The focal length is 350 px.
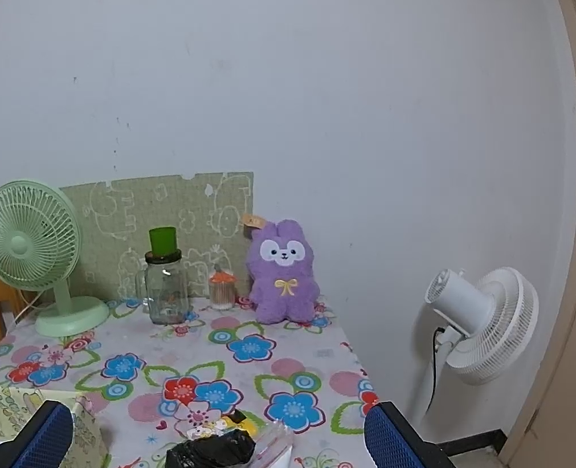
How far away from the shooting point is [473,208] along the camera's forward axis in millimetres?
855

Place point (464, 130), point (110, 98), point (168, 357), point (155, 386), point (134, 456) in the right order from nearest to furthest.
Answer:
point (134, 456)
point (155, 386)
point (168, 357)
point (110, 98)
point (464, 130)

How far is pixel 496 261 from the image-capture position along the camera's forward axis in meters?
0.902

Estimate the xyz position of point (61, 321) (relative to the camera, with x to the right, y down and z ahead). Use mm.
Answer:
(-458, 166, 591)

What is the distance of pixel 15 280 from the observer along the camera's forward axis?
1.636ft

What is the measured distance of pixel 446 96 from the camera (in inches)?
30.75

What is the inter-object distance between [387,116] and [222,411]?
0.702m

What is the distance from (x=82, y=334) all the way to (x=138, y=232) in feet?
0.864

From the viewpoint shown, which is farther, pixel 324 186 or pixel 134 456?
pixel 324 186

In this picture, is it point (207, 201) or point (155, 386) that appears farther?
point (207, 201)

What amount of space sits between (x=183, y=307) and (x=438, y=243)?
0.645m

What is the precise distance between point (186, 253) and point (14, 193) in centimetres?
40.2

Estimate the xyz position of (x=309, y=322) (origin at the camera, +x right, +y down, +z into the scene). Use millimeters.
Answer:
(45, 173, 680)

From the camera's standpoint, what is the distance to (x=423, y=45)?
0.745 meters

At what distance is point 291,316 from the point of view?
2.196 ft

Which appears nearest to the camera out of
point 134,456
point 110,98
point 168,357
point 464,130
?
point 134,456

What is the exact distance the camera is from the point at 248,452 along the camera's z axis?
0.277 m

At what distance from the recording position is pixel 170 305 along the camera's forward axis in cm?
64.0

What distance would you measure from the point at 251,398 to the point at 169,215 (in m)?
0.458

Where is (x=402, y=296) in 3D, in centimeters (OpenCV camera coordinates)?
(30.3, 15.0, 87.6)

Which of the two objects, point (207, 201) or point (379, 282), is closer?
point (207, 201)

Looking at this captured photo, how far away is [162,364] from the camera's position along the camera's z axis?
51.1 cm

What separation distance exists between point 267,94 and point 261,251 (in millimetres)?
339
